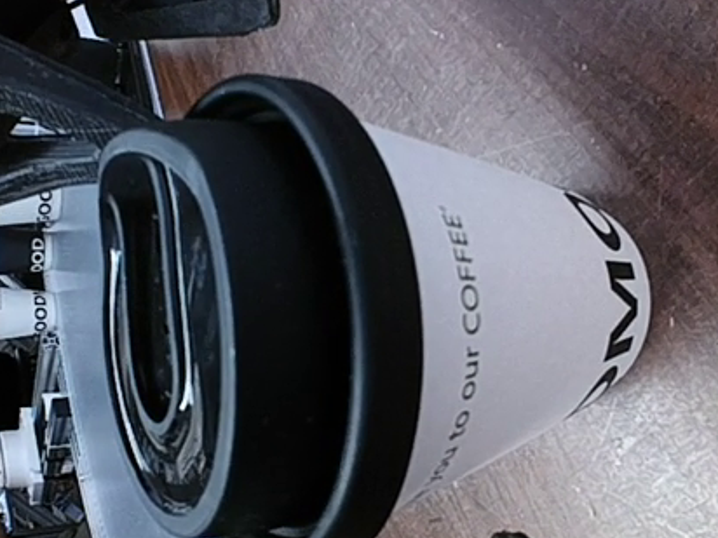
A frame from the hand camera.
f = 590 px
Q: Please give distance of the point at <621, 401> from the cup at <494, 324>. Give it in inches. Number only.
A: 3.5
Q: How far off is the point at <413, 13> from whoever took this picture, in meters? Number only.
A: 0.218
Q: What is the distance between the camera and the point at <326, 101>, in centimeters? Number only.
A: 8.5
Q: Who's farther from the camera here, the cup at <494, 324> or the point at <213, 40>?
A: point at <213, 40>
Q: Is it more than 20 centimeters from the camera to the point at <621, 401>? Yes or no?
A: no
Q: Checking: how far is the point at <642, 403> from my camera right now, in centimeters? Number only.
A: 14.9
